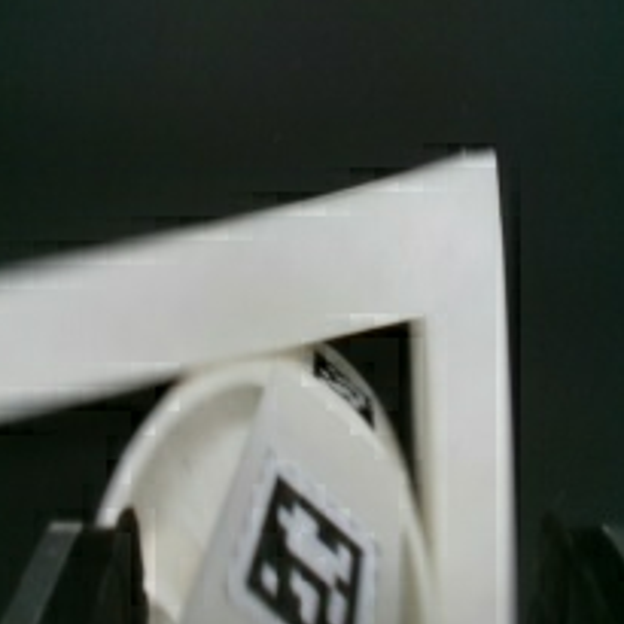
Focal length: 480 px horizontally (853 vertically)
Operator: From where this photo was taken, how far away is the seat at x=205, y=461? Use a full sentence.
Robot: Looking through the camera, the seat at x=205, y=461 is about 0.154 meters away.
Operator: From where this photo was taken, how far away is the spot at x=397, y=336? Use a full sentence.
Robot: Looking through the camera, the spot at x=397, y=336 is about 0.156 meters away.
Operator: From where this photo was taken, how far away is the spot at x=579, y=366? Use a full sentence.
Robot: Looking through the camera, the spot at x=579, y=366 is about 0.157 meters away.
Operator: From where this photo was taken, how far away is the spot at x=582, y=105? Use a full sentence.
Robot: Looking through the camera, the spot at x=582, y=105 is about 0.149 meters away.
